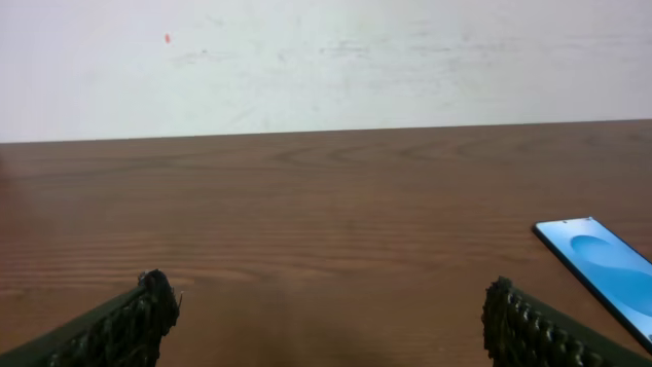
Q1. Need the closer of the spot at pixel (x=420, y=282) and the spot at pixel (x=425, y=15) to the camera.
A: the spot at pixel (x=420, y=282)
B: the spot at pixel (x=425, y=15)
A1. A

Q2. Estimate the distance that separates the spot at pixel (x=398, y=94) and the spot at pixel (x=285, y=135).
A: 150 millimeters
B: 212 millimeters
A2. B

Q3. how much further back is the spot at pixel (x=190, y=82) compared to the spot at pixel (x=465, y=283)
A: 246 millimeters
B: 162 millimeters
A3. A

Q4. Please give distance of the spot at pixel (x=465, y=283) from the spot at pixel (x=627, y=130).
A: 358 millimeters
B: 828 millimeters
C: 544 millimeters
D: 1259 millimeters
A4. C

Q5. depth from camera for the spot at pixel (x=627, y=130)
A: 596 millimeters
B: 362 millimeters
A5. A

